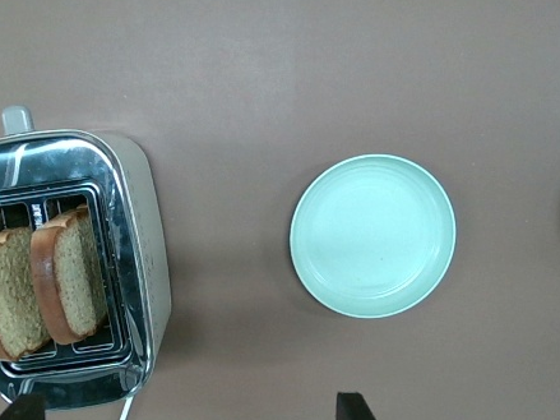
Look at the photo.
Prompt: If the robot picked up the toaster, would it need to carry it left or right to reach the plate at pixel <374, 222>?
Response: right

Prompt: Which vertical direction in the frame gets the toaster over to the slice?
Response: down

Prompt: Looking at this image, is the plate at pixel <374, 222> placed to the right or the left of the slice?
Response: right

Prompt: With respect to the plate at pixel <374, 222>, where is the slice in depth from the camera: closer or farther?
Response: closer

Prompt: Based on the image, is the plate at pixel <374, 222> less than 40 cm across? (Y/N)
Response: Y

